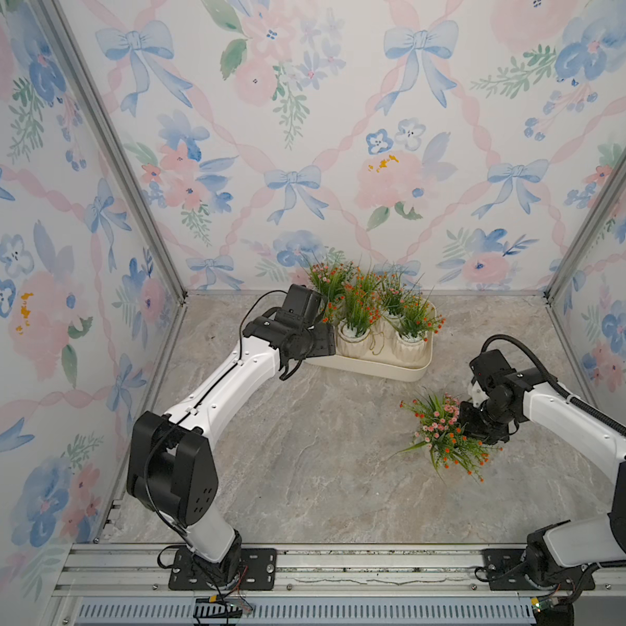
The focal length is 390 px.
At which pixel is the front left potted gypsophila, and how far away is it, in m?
(417, 315), 0.983 m
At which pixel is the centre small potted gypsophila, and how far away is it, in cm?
(392, 293), 103.9 cm
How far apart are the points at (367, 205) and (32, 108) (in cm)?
70.5
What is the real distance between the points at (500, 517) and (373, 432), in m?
0.32
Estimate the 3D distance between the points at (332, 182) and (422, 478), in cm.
74.7
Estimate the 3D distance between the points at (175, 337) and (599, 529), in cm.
106.7
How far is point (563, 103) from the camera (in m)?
0.85
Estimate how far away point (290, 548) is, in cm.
79.2
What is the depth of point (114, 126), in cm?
87.7
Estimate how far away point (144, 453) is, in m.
0.46
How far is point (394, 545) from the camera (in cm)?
79.1
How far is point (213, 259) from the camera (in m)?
1.17
